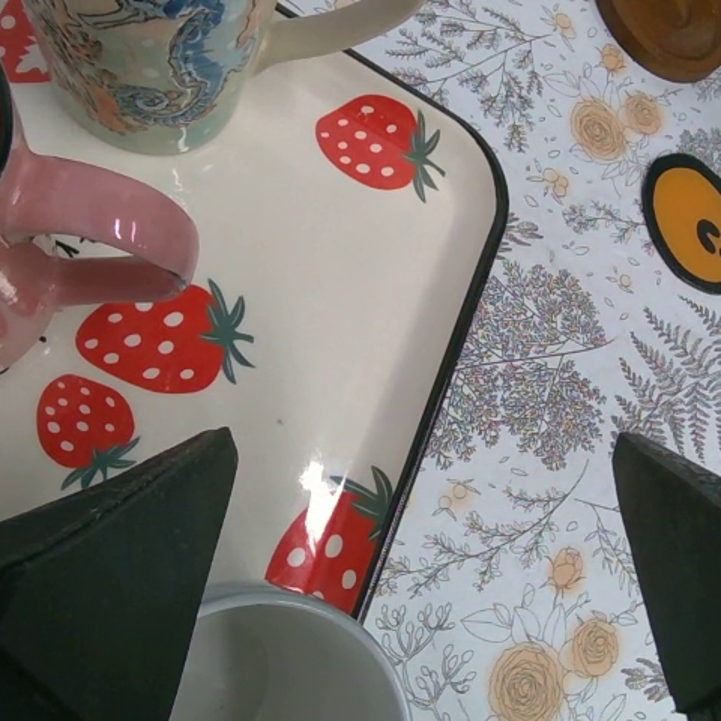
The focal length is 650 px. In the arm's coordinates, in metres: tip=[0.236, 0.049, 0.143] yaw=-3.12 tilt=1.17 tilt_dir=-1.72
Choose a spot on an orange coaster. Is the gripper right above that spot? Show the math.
Orange coaster: at (696, 218)
Where the gripper would land: (304, 490)
Error right in the image ≈ 0.232 m
Error up in the image ≈ 0.174 m
Image right, in the arm's axes = (cos(yaw), sin(yaw)) = (cos(-3.12), sin(-3.12)) = (-1.000, -0.022)
Image up, in the arm's axes = (-sin(yaw), cos(yaw)) = (0.022, -1.000)
Move = error right × image right + error up × image up = 0.232 × (-1.000, -0.022) + 0.174 × (0.022, -1.000) = (-0.228, -0.179) m
New position = tip + move = (0.236, 0.049) + (-0.228, -0.179) = (0.008, -0.130) m
Distance to move = √((-0.228)² + (-0.179)²) = 0.290 m
Lined up (within 0.02 m)? 0.290 ≥ 0.02, so no
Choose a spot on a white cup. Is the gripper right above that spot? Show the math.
White cup: at (284, 664)
Where the gripper would land: (304, 490)
Error right in the image ≈ -0.010 m
Error up in the image ≈ -0.061 m
Image right, in the arm's axes = (cos(yaw), sin(yaw)) = (cos(-3.12), sin(-3.12)) = (-1.000, -0.022)
Image up, in the arm's axes = (-sin(yaw), cos(yaw)) = (0.022, -1.000)
Move = error right × image right + error up × image up = -0.010 × (-1.000, -0.022) + (-0.061) × (0.022, -1.000) = (0.009, 0.061) m
New position = tip + move = (0.236, 0.049) + (0.009, 0.061) = (0.245, 0.110) m
Distance to move = √(0.009² + 0.061²) = 0.062 m
Lined up (within 0.02 m)? 0.062 ≥ 0.02, so no
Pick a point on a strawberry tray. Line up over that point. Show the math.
Strawberry tray: at (341, 263)
Where the gripper would land: (304, 490)
Error right in the image ≈ 0.010 m
Error up in the image ≈ 0.102 m
Image right, in the arm's axes = (cos(yaw), sin(yaw)) = (cos(-3.12), sin(-3.12)) = (-1.000, -0.022)
Image up, in the arm's axes = (-sin(yaw), cos(yaw)) = (0.022, -1.000)
Move = error right × image right + error up × image up = 0.010 × (-1.000, -0.022) + 0.102 × (0.022, -1.000) = (-0.008, -0.102) m
New position = tip + move = (0.236, 0.049) + (-0.008, -0.102) = (0.228, -0.053) m
Distance to move = √((-0.008)² + (-0.102)²) = 0.102 m
Lined up before moving (within 0.02 m)? 0.102 ≥ 0.02, so no
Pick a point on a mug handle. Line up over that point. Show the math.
Mug handle: at (80, 202)
Where the gripper would land: (304, 490)
Error right in the image ≈ -0.080 m
Error up in the image ≈ 0.057 m
Image right, in the arm's axes = (cos(yaw), sin(yaw)) = (cos(-3.12), sin(-3.12)) = (-1.000, -0.022)
Image up, in the arm's axes = (-sin(yaw), cos(yaw)) = (0.022, -1.000)
Move = error right × image right + error up × image up = -0.080 × (-1.000, -0.022) + 0.057 × (0.022, -1.000) = (0.081, -0.055) m
New position = tip + move = (0.236, 0.049) + (0.081, -0.055) = (0.317, -0.006) m
Distance to move = √(0.081² + (-0.055)²) = 0.098 m
Lined up before moving (within 0.02 m)? 0.098 ≥ 0.02, so no
